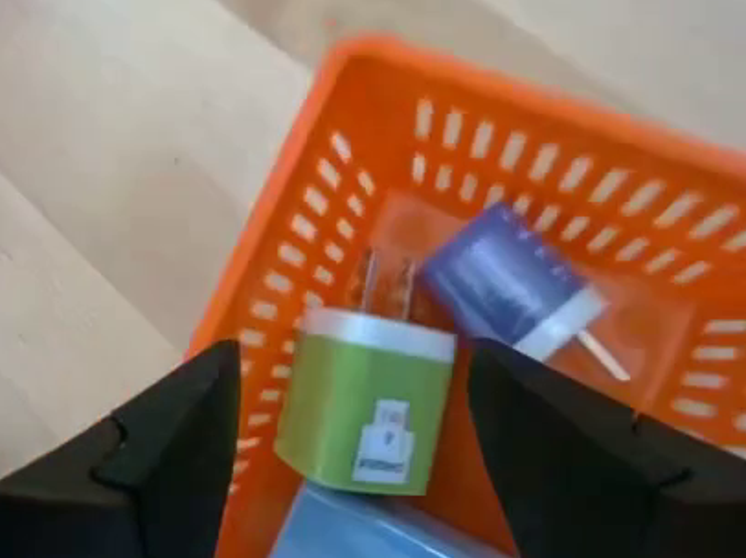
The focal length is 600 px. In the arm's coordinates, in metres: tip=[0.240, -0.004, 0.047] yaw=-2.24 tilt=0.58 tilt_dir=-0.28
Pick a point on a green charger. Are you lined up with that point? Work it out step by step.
Green charger: at (366, 404)
Going straight down, the gripper lands at: (374, 367)
Gap right in the picture ~ -0.002 m
Gap up in the picture ~ -0.008 m
Picture right, in the arm's axes = (cos(yaw), sin(yaw)) = (cos(-2.24), sin(-2.24)) = (-0.620, -0.784)
Picture up, in the arm's axes = (-sin(yaw), cos(yaw)) = (0.784, -0.620)
Move = gap right * picture right + gap up * picture up = -0.002 * (-0.620, -0.784) + (-0.008) * (0.784, -0.620) = (-0.005, 0.007) m
Goal = tip + move = (0.240, -0.004) + (-0.005, 0.007) = (0.235, 0.003) m
Distance to move = sqrt((-0.005)**2 + 0.007**2) = 0.009 m
Lined up (within 0.02 m)? 0.009 < 0.02, so yes
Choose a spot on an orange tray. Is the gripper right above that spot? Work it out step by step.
Orange tray: at (677, 250)
Going straight down, the gripper lands at: (374, 367)
Gap right in the picture ~ 0.068 m
Gap up in the picture ~ 0.027 m
Picture right, in the arm's axes = (cos(yaw), sin(yaw)) = (cos(-2.24), sin(-2.24)) = (-0.620, -0.784)
Picture up, in the arm's axes = (-sin(yaw), cos(yaw)) = (0.784, -0.620)
Move = gap right * picture right + gap up * picture up = 0.068 * (-0.620, -0.784) + 0.027 * (0.784, -0.620) = (-0.021, -0.070) m
Goal = tip + move = (0.240, -0.004) + (-0.021, -0.070) = (0.219, -0.074) m
Distance to move = sqrt((-0.021)**2 + (-0.070)**2) = 0.073 m
Lined up (within 0.02 m)? 0.073 >= 0.02, so no
